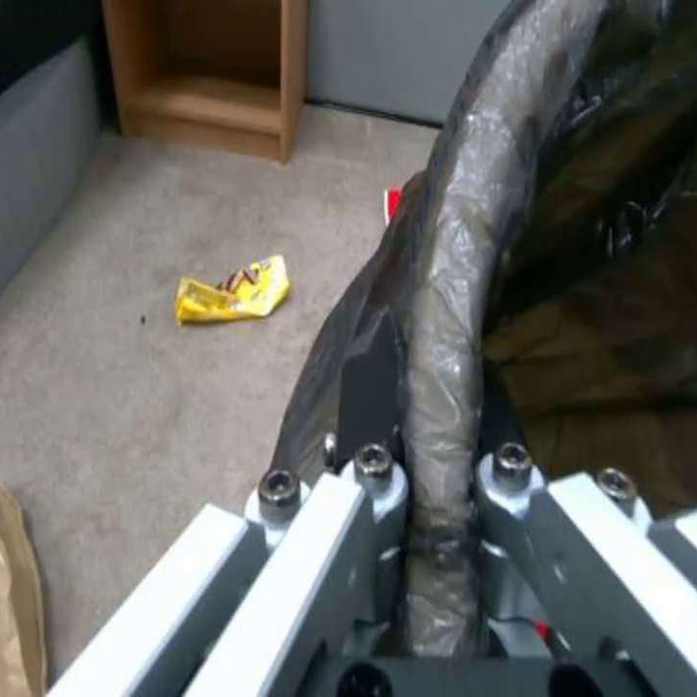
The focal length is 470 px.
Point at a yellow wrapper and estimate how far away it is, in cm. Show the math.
Position in the image: (254, 288)
Opposite edges: (174, 309), (289, 281)
Size in the image = sqrt((289 - 174)^2 + (309 - 281)^2) = 118 px
Actual size ≈ 18.5 cm
Distance from the camera = focal length * actual size / size in the image = 470 * 18.5 / 118 = 73.7 cm
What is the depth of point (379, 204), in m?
1.042
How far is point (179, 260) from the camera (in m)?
0.841
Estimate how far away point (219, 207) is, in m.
0.958
